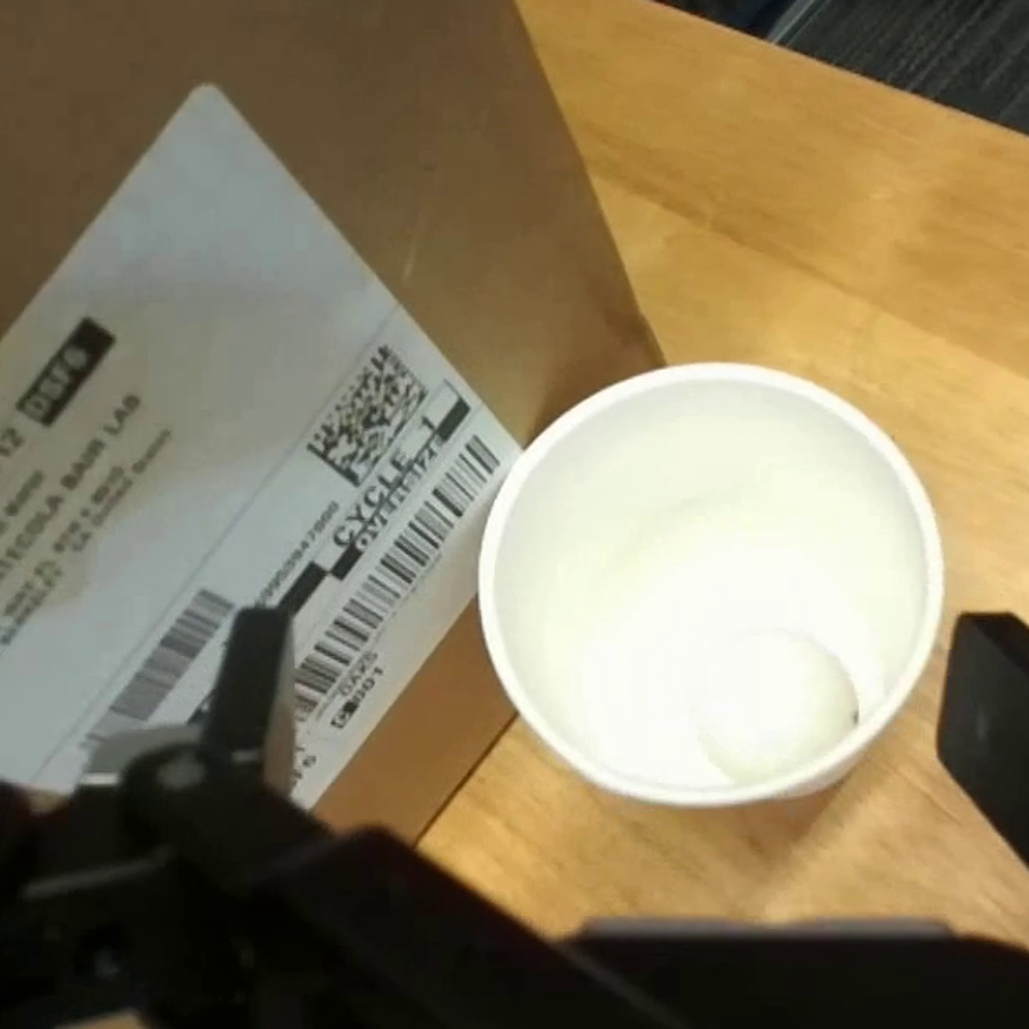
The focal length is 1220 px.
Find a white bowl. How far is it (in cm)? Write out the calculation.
Location: (778, 706)
Edges: (480, 584), (943, 584)
Size in the image = 943 - 480 = 463 px
Actual size ≈ 8.7 cm
Distance from the camera = focal length × actual size / size in the image = 1220 × 8.7 / 463 = 22.9 cm
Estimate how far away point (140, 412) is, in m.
0.174
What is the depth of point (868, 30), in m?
1.391
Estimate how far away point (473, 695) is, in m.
0.318
